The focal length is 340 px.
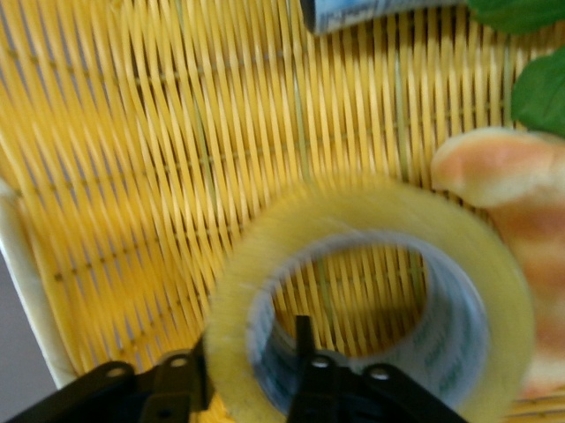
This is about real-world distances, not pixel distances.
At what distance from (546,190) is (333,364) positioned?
95 mm

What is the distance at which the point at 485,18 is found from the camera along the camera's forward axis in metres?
0.119

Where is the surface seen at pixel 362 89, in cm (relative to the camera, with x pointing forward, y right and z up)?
(14.5, 3.3, 5.3)

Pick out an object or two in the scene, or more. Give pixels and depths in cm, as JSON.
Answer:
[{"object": "tape", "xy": [370, 300], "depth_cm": 16.6}]

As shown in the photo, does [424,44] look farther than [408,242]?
Yes

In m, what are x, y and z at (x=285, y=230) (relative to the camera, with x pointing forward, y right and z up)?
(0.105, 0.000, -0.005)

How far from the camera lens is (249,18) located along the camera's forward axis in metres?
0.144

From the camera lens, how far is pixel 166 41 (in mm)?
145

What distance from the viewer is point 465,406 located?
0.385 feet

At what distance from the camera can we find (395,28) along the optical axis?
0.449ft

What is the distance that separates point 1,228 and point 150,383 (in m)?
0.070

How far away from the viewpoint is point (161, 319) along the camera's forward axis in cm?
16.3

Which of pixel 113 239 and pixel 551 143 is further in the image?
pixel 113 239

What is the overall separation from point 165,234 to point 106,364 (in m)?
0.065

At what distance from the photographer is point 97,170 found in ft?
0.455

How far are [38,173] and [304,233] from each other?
0.315 ft

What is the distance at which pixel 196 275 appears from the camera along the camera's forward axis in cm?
16.9
